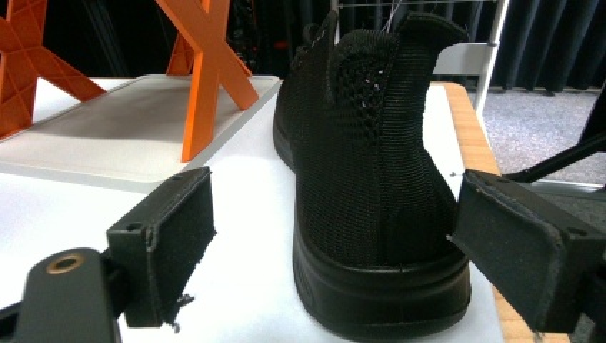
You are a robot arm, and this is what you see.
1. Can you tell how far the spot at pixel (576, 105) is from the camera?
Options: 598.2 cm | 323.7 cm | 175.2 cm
175.2 cm
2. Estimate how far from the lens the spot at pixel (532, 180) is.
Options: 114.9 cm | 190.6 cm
114.9 cm
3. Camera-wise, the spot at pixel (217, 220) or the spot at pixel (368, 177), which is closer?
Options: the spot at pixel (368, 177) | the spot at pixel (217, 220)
the spot at pixel (368, 177)
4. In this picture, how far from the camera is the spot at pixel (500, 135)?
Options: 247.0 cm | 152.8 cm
152.8 cm
